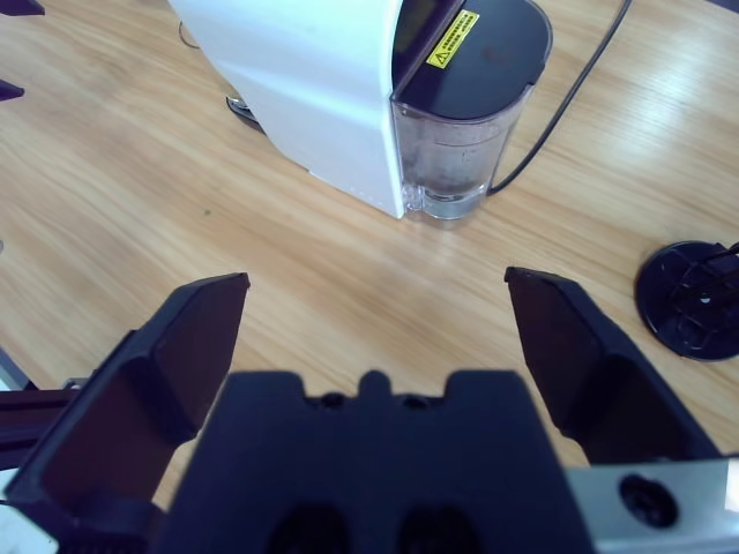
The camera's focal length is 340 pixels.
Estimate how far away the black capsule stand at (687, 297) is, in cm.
31.3
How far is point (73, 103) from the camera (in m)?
0.477
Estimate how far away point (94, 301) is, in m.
0.399
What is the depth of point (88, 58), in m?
0.495
